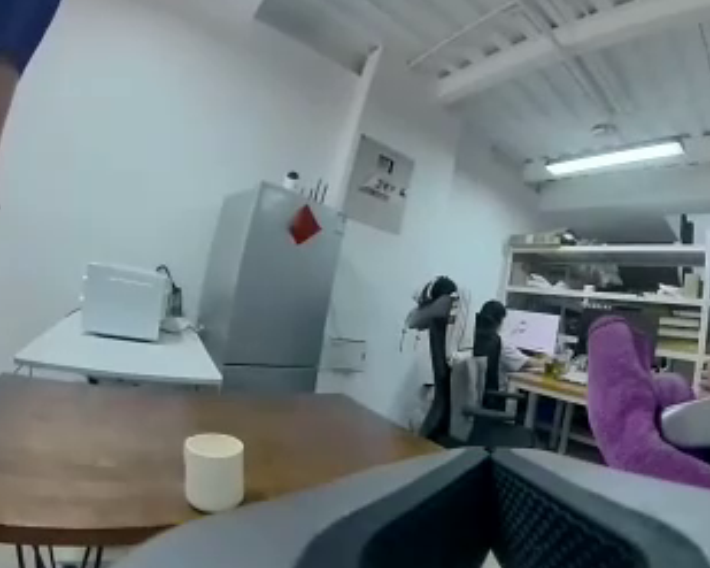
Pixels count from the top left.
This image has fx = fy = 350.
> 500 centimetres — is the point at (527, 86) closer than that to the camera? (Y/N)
Y.
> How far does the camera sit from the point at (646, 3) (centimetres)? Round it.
Around 115 centimetres.
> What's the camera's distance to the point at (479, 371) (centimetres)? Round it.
Around 170 centimetres.
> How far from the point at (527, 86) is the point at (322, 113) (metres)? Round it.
Around 1.72 metres.
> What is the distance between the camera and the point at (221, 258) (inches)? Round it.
Around 79 inches.
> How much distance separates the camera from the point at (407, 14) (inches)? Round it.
Around 84 inches.
